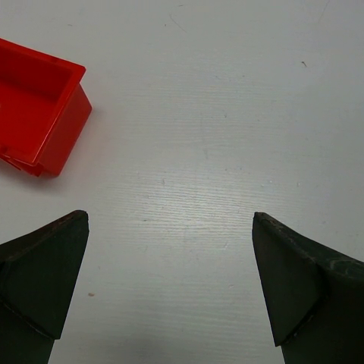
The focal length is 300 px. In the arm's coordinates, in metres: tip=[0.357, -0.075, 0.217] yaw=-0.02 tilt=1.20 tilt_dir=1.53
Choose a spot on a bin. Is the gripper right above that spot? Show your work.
Bin: pixel (14, 102)
Going straight down, the gripper lands at: (166, 254)
Offset right in the image ≈ -0.203 m
Offset up in the image ≈ 0.193 m
Image right, in the arm's axes = (cos(yaw), sin(yaw)) = (cos(-0.02), sin(-0.02)) = (1.000, -0.020)
Image up, in the arm's axes = (-sin(yaw), cos(yaw)) = (0.020, 1.000)
Move = offset right × image right + offset up × image up = -0.203 × (1.000, -0.020) + 0.193 × (0.020, 1.000) = (-0.199, 0.197) m
Target = tip + move = (0.357, -0.075) + (-0.199, 0.197) = (0.158, 0.122) m
Length of the move = √((-0.199)² + 0.197²) = 0.280 m
Lined up (within 0.02 m)? 0.280 ≥ 0.02, so no
